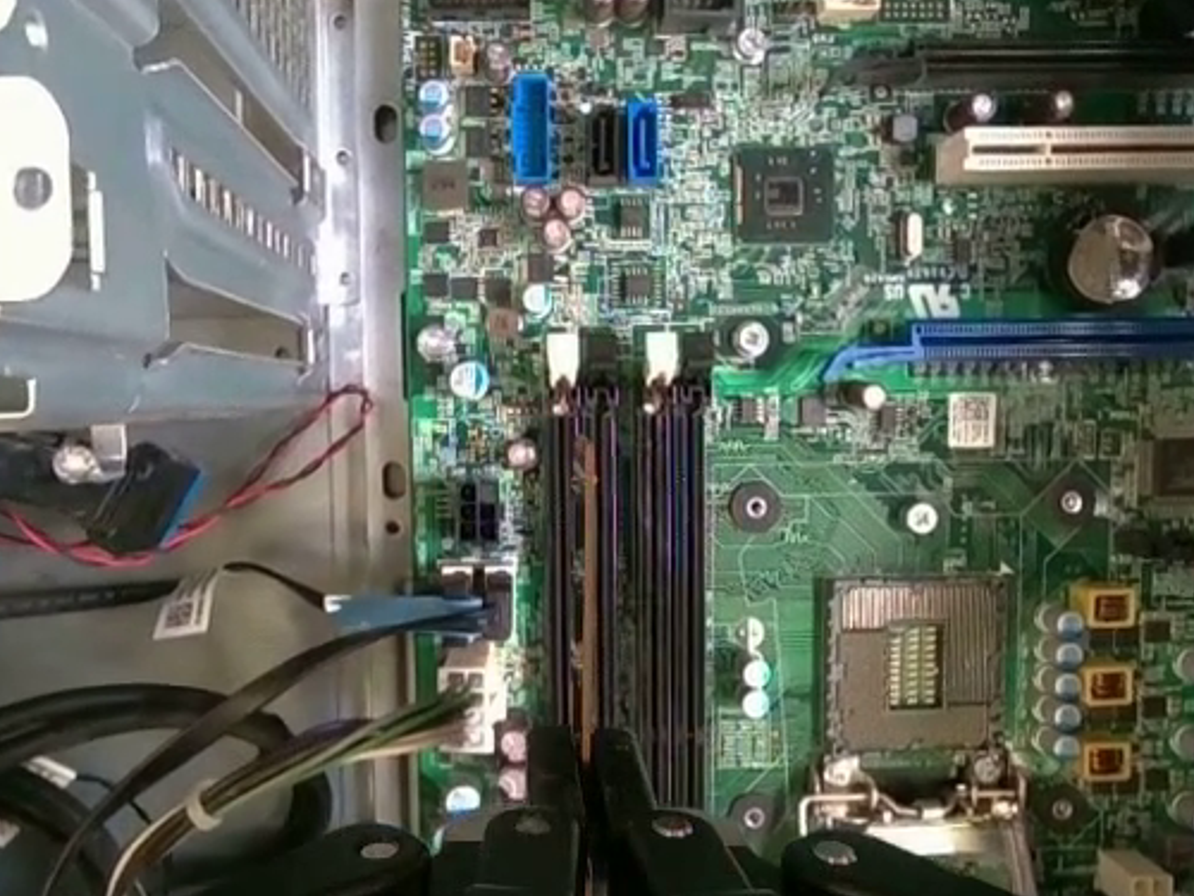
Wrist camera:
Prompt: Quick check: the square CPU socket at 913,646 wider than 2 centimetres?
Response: yes

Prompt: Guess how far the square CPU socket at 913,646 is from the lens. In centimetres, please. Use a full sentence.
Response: The distance from the camera to the square CPU socket at 913,646 is 22.2 centimetres.

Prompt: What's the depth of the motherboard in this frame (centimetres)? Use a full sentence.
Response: The estimated depth of the motherboard from the camera is 21.8 centimetres.

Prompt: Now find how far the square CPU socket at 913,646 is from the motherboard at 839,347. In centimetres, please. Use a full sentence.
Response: Taking depth into account, the motherboard at 839,347 and the square CPU socket at 913,646 are 7.3 centimetres apart.

